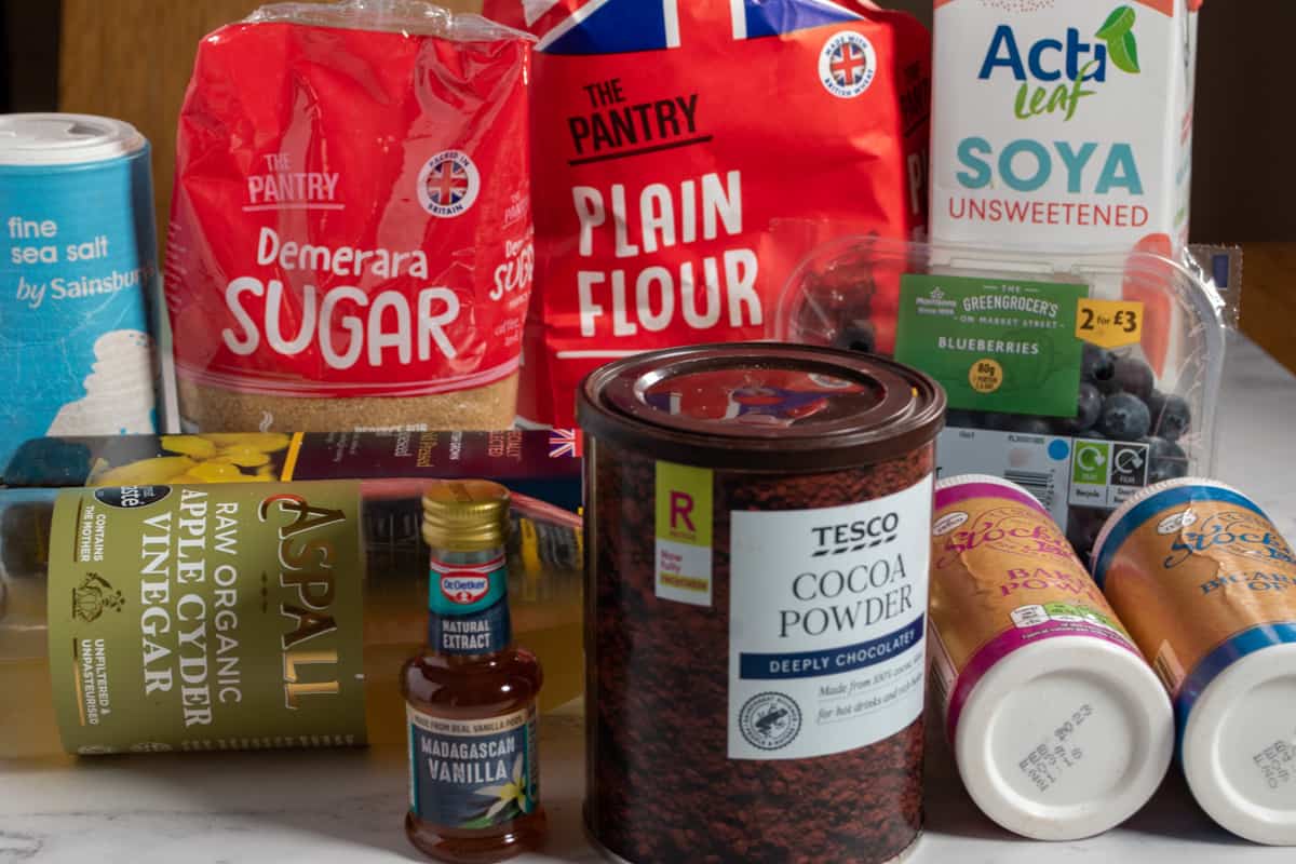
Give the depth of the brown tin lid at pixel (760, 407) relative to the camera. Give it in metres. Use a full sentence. The camera is separated from the brown tin lid at pixel (760, 407) by 0.586 m.
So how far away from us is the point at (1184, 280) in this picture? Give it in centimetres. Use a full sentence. Along the camera's viewing axis, the point at (1184, 280) is 74.6 cm out.
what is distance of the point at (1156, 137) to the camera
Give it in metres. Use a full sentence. The point at (1156, 137) lies at roughly 0.769 m from the camera.
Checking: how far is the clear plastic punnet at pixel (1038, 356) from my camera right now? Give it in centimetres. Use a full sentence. The depth of the clear plastic punnet at pixel (1038, 356) is 73.4 cm.
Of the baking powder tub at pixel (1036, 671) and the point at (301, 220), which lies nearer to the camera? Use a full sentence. Of the two, the baking powder tub at pixel (1036, 671) and the point at (301, 220), the one nearest the camera is the baking powder tub at pixel (1036, 671).
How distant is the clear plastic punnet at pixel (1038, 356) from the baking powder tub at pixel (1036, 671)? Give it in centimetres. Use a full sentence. The distance from the baking powder tub at pixel (1036, 671) to the clear plastic punnet at pixel (1038, 356) is 16.2 cm.
